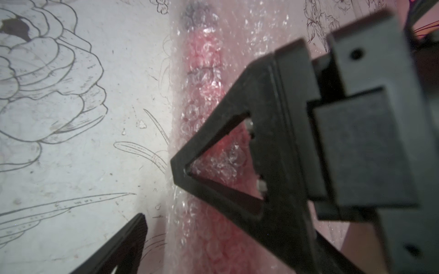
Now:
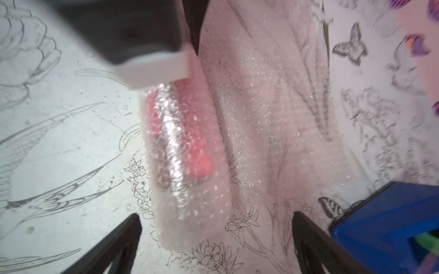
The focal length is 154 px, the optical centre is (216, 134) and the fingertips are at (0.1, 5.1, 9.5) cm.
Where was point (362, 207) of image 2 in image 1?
out of view
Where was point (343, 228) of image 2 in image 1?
out of view
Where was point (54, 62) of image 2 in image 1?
[92, 122]
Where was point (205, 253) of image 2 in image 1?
out of view
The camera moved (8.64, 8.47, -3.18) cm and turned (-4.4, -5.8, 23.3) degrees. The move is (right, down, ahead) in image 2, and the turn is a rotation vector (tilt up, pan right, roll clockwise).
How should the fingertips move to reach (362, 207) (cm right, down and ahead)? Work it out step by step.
Same point in image 1: out of view, so can't triangulate
Depth ≈ 21.4 cm
Right of the camera ≈ 20.4 cm
Down from the camera ≈ 9.4 cm
Offset = (right, down, depth) − fingertips = (20.4, 9.4, 21.4) − (0.1, 5.1, 9.5) = (20.3, 4.3, 11.9) cm
Between the fingers? no
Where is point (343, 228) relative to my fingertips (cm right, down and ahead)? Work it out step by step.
Same point in image 1: out of view, so can't triangulate
Depth ≈ 19.6 cm
Right of the camera ≈ 16.3 cm
Down from the camera ≈ 11.2 cm
Offset = (right, down, depth) − fingertips = (16.3, 11.2, 19.6) − (0.1, 5.1, 9.5) = (16.2, 6.1, 10.1) cm
Between the fingers? no
